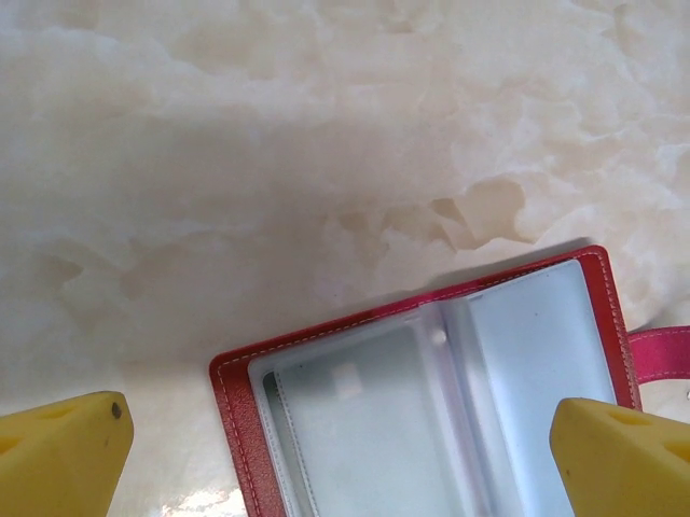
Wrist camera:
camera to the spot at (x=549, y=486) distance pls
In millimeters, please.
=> Roughly 162 mm
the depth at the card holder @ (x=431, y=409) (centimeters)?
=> Roughly 15.6 cm
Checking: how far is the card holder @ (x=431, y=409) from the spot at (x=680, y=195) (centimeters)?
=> Roughly 14.6 cm
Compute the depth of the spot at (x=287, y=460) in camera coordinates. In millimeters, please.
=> Roughly 144 mm
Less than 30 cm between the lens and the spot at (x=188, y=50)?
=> Yes
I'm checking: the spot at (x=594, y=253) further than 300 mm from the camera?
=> No
